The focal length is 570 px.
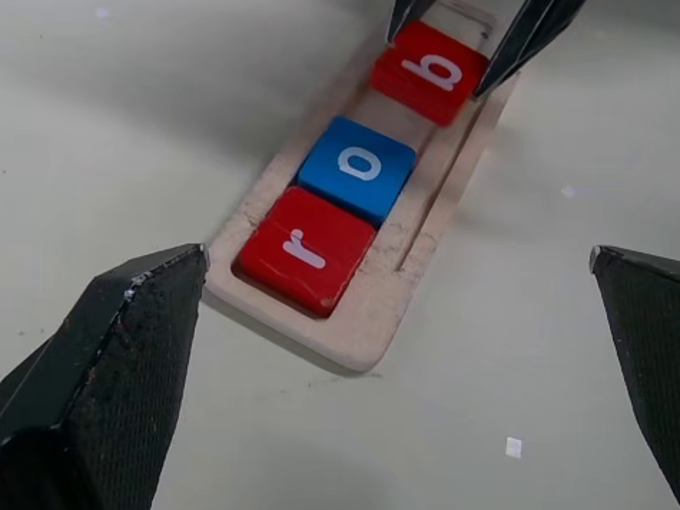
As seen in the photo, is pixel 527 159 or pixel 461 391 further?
pixel 527 159

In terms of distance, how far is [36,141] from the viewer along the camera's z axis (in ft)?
0.59

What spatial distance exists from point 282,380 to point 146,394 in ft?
0.27

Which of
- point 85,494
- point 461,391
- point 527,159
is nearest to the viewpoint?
point 85,494

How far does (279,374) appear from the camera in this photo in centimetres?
15.7

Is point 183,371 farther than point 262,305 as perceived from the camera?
No

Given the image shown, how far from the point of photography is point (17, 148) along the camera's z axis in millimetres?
179

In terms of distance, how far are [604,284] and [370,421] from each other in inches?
3.09

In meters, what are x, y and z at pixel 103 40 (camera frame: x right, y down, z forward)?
(-0.087, -0.079, 0.204)

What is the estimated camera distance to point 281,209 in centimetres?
17.3

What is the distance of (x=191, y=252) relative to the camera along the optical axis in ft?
0.32

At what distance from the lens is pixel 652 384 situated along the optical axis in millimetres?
85

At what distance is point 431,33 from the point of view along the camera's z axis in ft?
0.62

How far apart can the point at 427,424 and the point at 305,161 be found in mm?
88

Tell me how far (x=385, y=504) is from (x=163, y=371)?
0.277 ft

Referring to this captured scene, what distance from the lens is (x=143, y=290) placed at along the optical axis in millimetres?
78

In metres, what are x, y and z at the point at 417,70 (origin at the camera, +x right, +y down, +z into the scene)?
(0.025, -0.060, 0.181)

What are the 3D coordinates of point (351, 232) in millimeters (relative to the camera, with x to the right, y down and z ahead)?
(3, -7, 173)

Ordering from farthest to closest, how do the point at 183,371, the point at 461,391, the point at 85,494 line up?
the point at 461,391
the point at 183,371
the point at 85,494

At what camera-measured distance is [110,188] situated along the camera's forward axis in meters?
0.18

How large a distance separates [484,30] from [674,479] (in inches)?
7.77

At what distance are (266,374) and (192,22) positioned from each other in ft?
0.46

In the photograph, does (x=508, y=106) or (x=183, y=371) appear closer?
(x=183, y=371)
